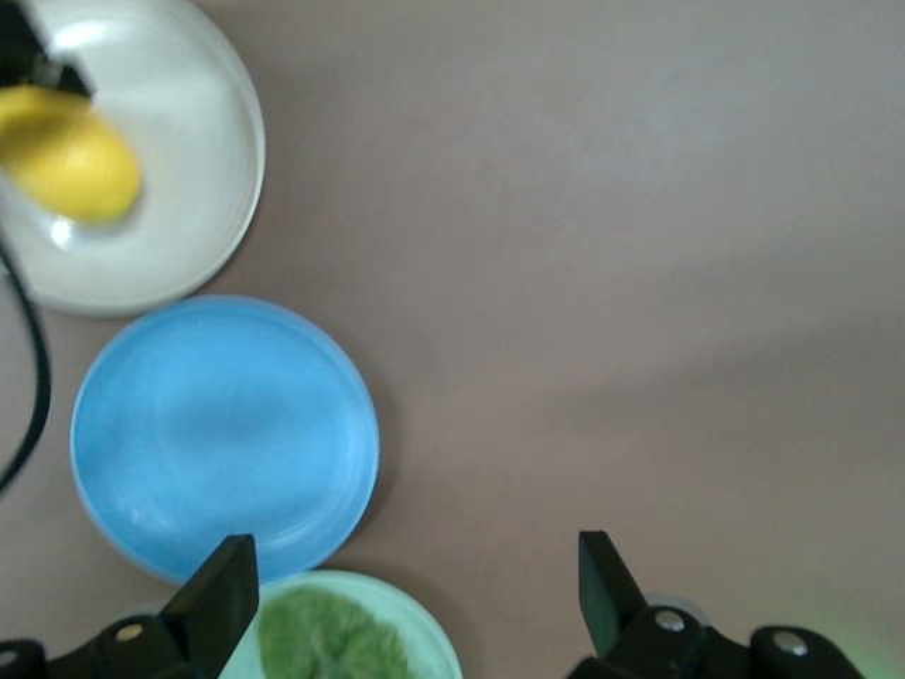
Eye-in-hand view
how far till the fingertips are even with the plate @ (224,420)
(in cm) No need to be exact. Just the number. 20
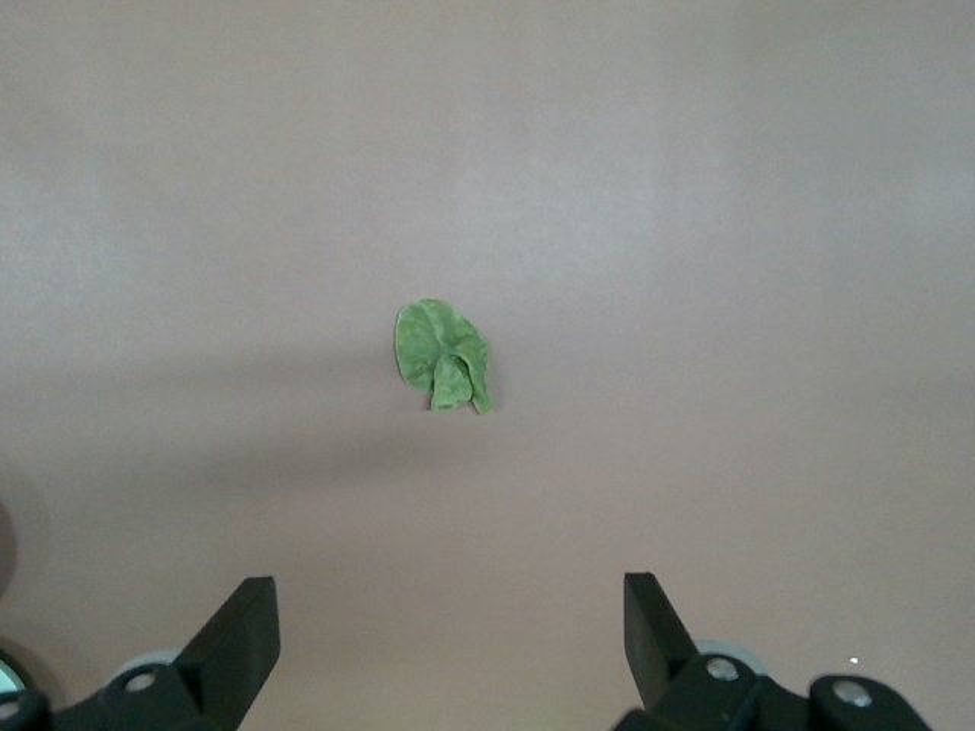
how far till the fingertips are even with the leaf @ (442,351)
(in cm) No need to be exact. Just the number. 43
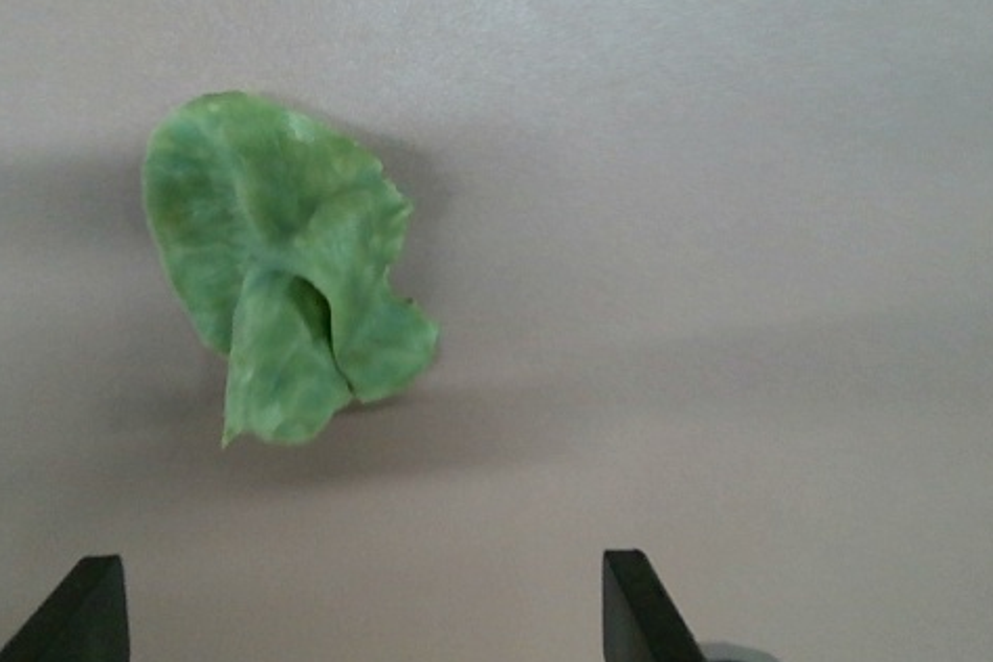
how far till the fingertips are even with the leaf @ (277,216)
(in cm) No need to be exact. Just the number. 9
